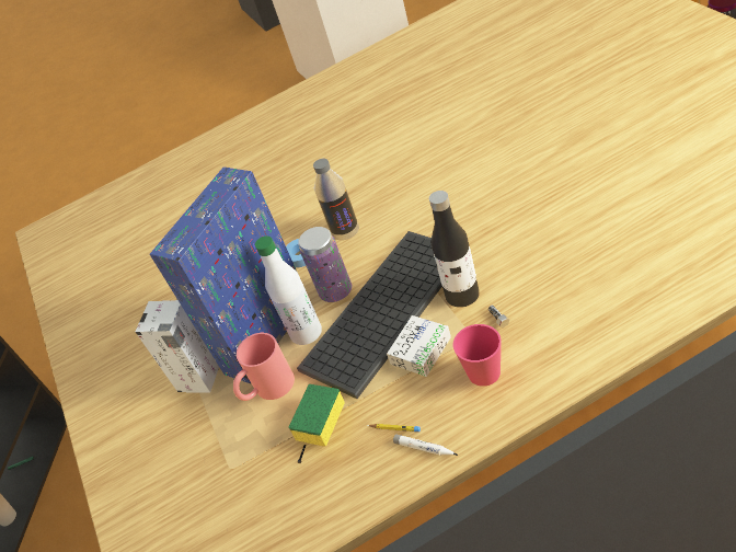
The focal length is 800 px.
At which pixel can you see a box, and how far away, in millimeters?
[223, 265], 1261 millimeters

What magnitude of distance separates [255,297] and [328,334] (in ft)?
0.481

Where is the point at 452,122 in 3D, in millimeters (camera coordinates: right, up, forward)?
(185, 337, 1760)

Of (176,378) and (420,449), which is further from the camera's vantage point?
(176,378)

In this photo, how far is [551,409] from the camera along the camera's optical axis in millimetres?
1216

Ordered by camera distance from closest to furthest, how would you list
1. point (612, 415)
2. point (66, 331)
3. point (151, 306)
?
1. point (612, 415)
2. point (151, 306)
3. point (66, 331)

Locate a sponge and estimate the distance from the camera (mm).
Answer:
(317, 414), 1261 mm

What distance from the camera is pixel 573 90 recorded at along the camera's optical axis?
5.678 ft

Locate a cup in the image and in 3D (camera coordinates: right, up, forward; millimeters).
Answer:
(478,348), at (175, -116, 1287)

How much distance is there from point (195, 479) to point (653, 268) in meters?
0.828

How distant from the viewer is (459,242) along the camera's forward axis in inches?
50.95

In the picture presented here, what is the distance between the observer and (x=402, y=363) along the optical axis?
4.321ft

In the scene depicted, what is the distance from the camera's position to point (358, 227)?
5.238ft

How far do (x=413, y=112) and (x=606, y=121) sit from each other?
42.4 cm

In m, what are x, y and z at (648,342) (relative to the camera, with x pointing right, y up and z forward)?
(0.432, -0.102, 1.255)

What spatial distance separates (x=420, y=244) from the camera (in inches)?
59.12

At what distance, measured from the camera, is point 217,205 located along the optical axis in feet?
4.058

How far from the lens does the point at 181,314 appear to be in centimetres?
131.2

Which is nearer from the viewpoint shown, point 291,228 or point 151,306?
point 151,306

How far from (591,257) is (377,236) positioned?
1.338 feet
